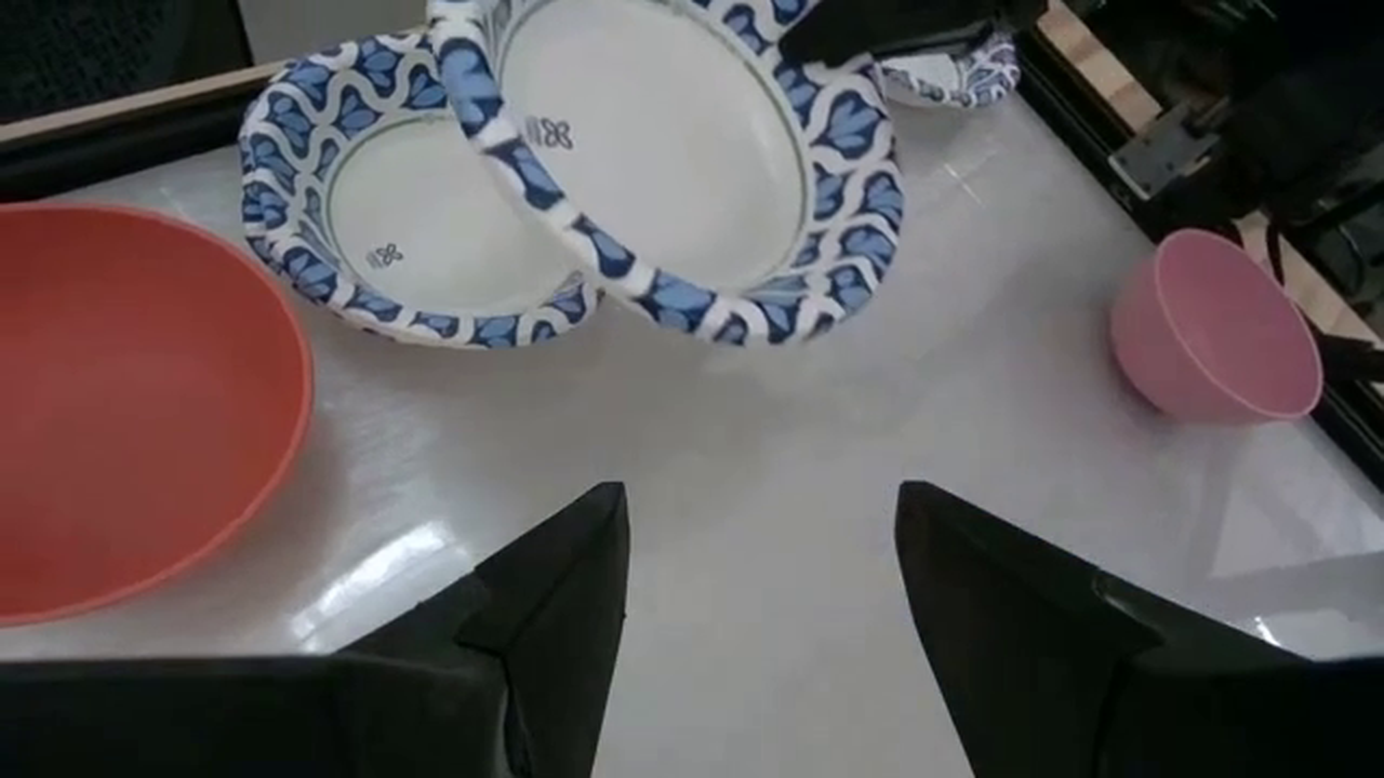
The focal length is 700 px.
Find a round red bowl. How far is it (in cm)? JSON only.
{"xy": [156, 385], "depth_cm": 29.0}
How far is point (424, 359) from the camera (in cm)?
34.9
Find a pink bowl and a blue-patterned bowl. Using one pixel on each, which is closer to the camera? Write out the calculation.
Pink bowl: pixel (1179, 359), depth ≈ 45.4 cm
Blue-patterned bowl: pixel (809, 284), depth ≈ 24.1 cm
Depths: 24.1 < 45.4
Closer to the camera: blue-patterned bowl
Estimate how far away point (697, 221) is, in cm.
25.0
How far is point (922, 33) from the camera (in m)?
0.267
